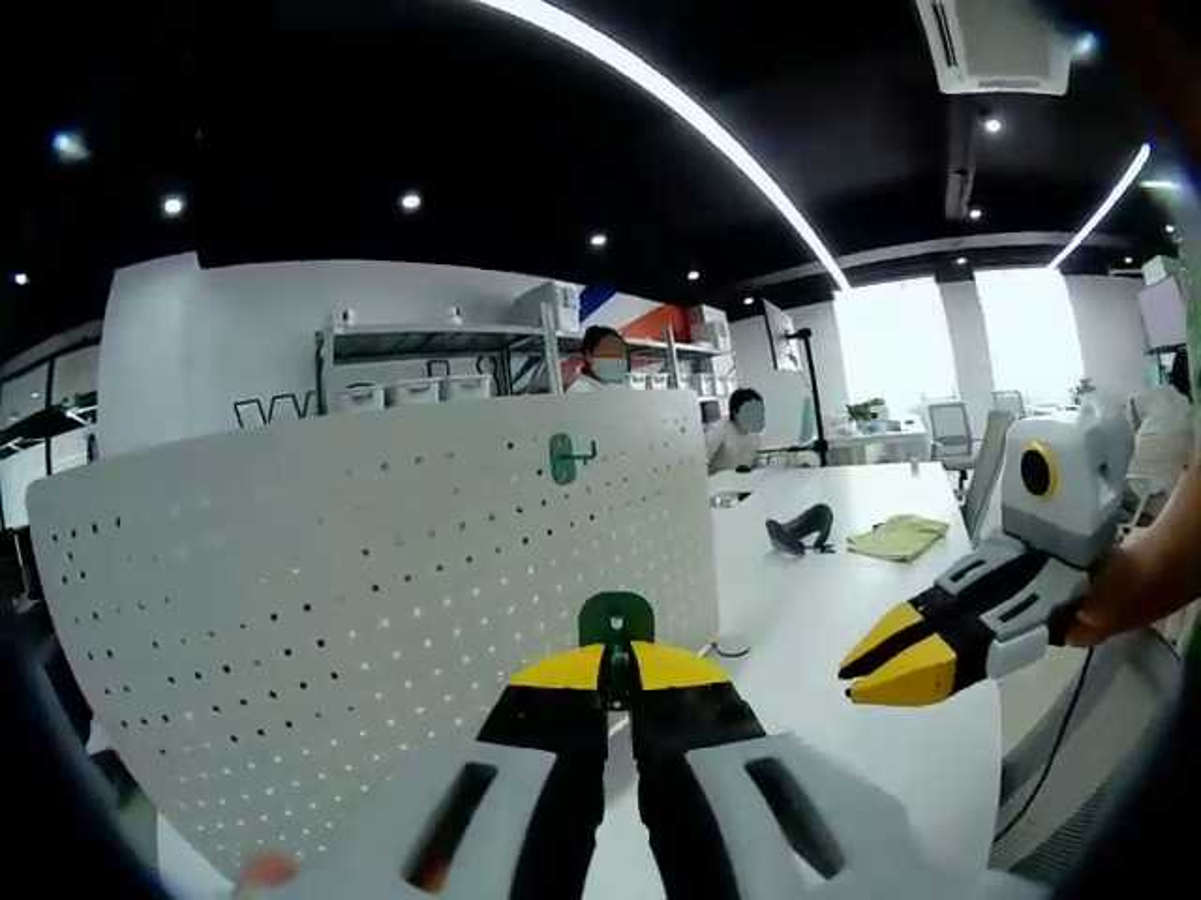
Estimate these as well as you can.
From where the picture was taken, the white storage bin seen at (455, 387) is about 2173 millimetres away.
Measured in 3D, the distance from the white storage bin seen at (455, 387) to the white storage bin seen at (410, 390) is 280 millimetres.
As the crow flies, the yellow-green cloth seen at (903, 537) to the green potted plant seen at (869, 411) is 3164 millimetres.
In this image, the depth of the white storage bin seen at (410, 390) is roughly 1987 millimetres.
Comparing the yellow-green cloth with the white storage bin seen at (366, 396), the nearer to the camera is the yellow-green cloth.
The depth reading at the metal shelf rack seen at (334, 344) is 1739 millimetres.
